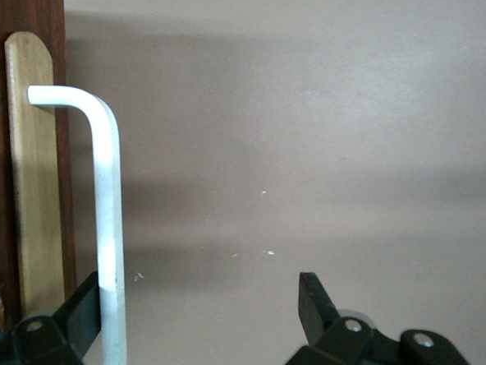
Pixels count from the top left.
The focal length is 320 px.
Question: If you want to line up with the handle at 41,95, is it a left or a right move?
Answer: Should be left.

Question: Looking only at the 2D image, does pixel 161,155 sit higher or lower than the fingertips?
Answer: In the 2D image, pixel 161,155 appears higher than the fingertips.

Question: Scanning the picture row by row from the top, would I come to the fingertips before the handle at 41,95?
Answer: No.

